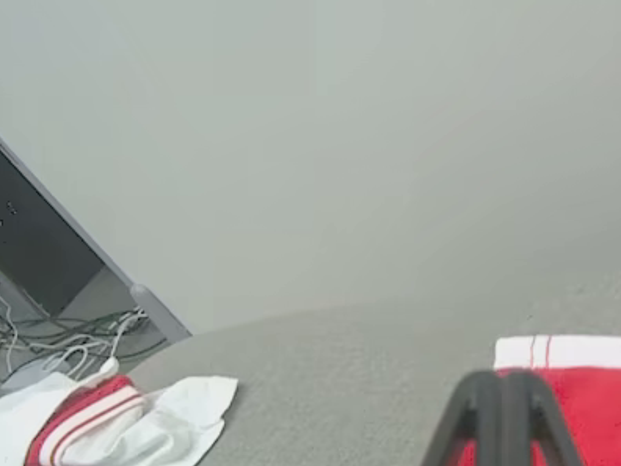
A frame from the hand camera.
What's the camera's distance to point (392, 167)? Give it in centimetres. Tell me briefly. 82.7 cm or so.
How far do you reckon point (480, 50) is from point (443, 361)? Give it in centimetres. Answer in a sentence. I'd say 36.6 cm.
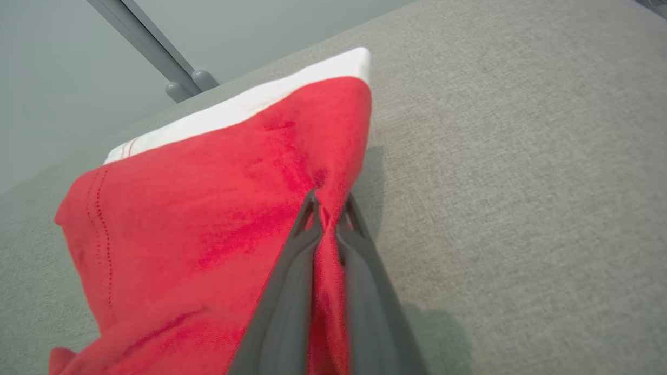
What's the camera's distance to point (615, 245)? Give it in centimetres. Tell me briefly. 12.4 cm or so.
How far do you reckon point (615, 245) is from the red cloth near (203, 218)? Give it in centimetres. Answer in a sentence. I'd say 19.7 cm.
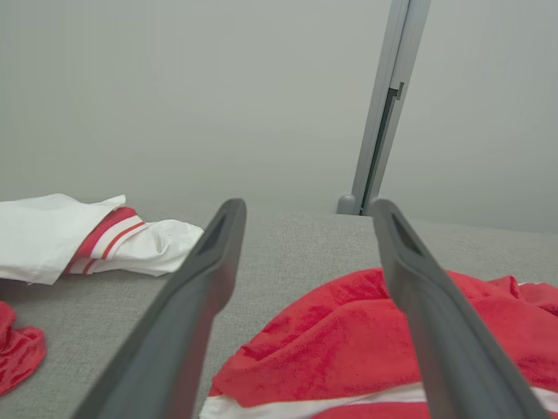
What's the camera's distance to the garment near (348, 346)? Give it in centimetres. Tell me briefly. 20.0 cm or so.
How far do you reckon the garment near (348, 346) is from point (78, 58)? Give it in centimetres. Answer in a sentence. I'd say 71.4 cm.
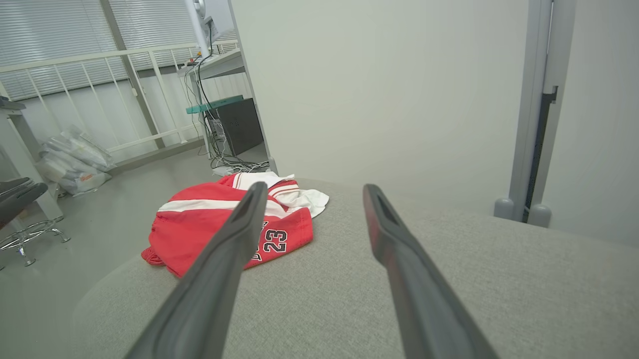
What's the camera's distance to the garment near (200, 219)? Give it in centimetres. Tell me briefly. 39.0 cm or so.
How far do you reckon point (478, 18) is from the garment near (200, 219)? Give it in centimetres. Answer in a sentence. I'd say 66.2 cm.
